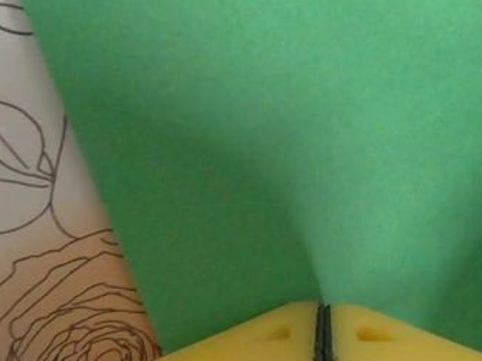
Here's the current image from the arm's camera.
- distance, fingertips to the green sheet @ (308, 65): 44 mm
